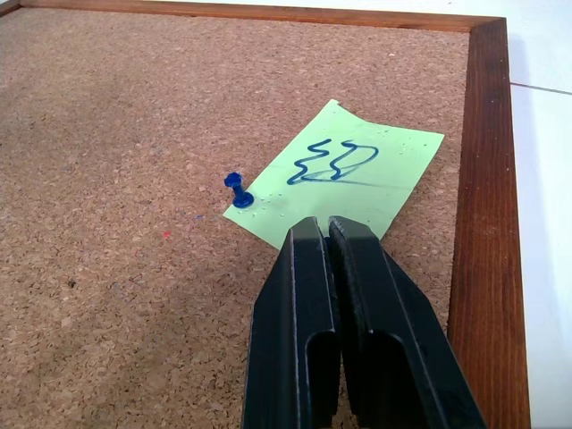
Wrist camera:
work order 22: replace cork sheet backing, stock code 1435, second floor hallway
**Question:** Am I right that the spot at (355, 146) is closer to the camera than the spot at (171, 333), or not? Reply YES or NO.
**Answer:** NO.

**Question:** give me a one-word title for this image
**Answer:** corkboard

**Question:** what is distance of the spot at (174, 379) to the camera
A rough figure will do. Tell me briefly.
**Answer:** I'd say 10 cm.

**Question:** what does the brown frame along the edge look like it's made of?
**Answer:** stained wood

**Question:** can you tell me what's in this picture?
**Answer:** a dark gripper is reaching over a wood-framed cork board that has a light green note with blue scribbles and a blue push pin on it.

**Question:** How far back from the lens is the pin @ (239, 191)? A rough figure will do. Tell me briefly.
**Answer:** Looks like 13 cm.

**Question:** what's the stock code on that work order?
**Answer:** 1435

